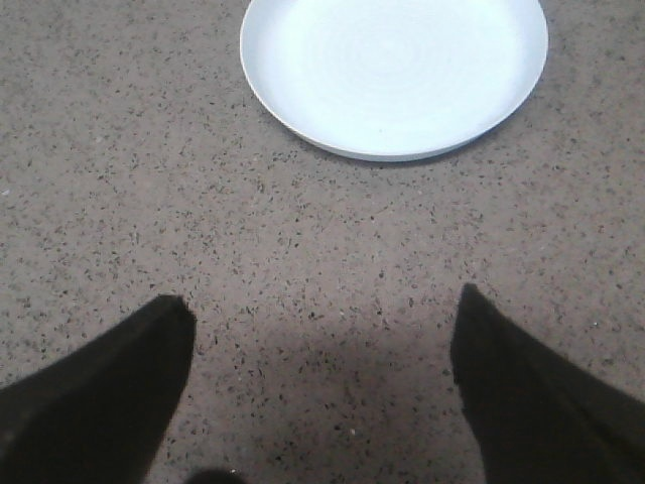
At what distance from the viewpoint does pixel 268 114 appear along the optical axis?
308 millimetres

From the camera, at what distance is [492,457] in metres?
0.092

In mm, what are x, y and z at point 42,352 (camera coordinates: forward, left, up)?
(248, 140, -66)

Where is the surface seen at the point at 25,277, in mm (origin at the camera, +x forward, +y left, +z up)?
(268, 160, -31)

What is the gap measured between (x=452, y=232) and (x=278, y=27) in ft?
0.598

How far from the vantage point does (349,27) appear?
0.335 m

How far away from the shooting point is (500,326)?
9.6 cm

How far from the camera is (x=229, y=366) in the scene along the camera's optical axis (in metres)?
0.238

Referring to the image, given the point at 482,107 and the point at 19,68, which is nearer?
the point at 482,107

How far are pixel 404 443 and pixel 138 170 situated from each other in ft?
0.680

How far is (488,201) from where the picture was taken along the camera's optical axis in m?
0.267

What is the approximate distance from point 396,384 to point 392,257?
63mm

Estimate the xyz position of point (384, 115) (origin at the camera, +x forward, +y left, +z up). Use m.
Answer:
(0.298, -0.037, 0.063)

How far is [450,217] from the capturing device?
26.4 cm

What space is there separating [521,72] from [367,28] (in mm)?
105

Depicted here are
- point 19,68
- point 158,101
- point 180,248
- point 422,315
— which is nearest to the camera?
point 422,315

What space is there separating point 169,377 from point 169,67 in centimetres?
27.8

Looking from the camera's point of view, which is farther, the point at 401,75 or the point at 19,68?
the point at 19,68

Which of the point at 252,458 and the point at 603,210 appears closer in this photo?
the point at 252,458

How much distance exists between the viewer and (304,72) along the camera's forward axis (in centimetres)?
32.0

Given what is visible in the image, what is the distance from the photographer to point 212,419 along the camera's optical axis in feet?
0.745

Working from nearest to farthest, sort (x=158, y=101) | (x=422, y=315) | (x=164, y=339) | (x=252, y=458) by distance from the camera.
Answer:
(x=164, y=339), (x=252, y=458), (x=422, y=315), (x=158, y=101)

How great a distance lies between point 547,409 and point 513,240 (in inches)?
7.50
